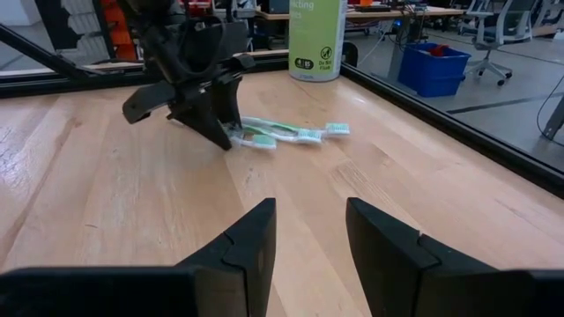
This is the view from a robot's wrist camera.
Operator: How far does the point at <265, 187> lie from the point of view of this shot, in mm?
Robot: 293 mm
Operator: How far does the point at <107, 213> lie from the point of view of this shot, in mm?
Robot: 261 mm
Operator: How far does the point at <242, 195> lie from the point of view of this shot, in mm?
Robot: 284 mm
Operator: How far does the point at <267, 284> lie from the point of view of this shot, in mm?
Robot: 85 mm
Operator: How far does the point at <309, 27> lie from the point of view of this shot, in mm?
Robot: 513 mm
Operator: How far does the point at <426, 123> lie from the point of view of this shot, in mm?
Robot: 422 mm
